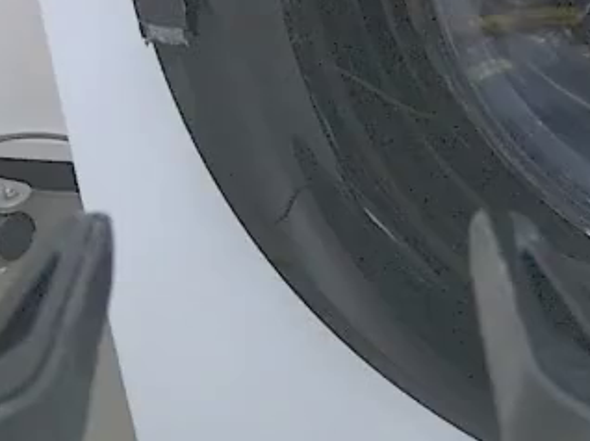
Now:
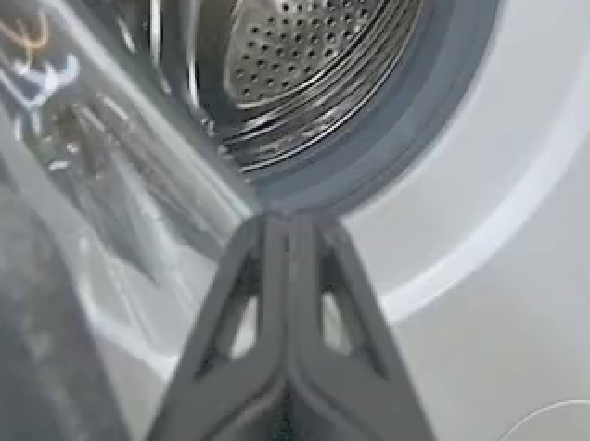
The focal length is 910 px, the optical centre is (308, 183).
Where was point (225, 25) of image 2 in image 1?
out of view
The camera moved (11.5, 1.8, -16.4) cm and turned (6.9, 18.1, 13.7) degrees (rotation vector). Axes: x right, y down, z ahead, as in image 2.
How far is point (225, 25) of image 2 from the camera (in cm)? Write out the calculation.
Same point in image 1: out of view, so can't triangulate
Estimated depth ≈ 89.1 cm
